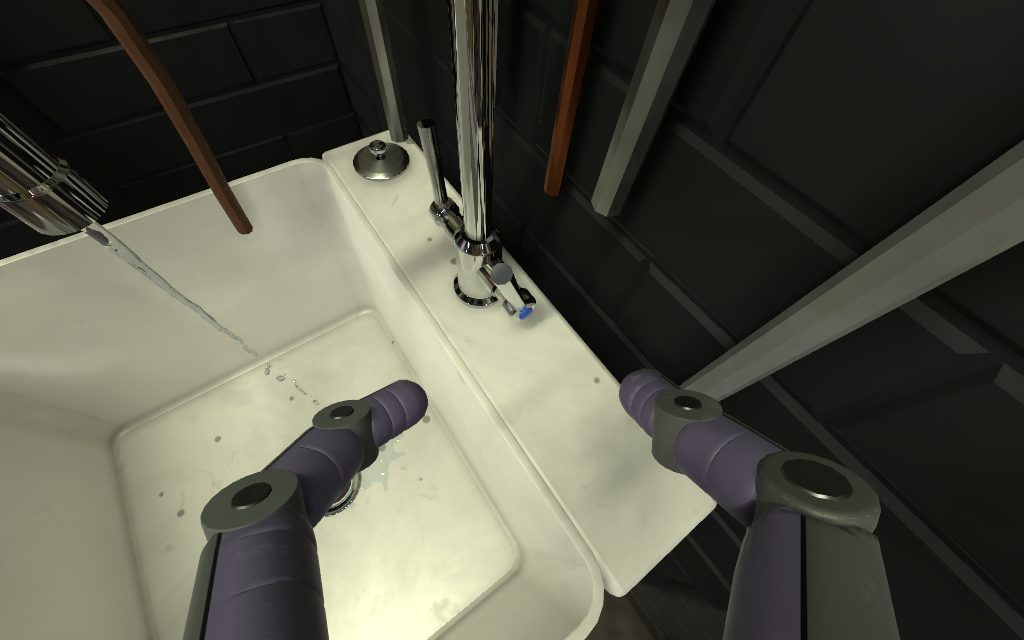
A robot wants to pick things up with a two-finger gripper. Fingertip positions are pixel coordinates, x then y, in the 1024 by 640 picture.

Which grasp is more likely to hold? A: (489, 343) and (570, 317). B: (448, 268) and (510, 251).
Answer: B

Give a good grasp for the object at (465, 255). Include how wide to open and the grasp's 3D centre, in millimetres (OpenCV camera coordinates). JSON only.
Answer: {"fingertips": [[446, 270], [538, 291]], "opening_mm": 83, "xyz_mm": [-18, -34, 334]}

